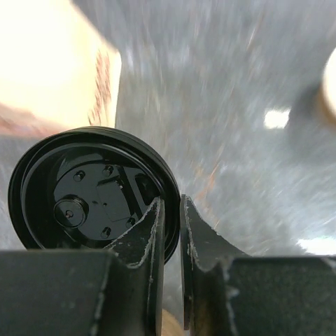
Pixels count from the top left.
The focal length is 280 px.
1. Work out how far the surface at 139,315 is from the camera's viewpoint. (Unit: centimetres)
6.4 cm
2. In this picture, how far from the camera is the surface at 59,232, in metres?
0.161 m
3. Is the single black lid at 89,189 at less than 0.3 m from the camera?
yep
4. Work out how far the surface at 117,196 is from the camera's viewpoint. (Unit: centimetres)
15.4 cm
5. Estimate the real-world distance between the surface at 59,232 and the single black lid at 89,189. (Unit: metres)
0.033 m
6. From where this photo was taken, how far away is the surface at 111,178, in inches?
5.9 in
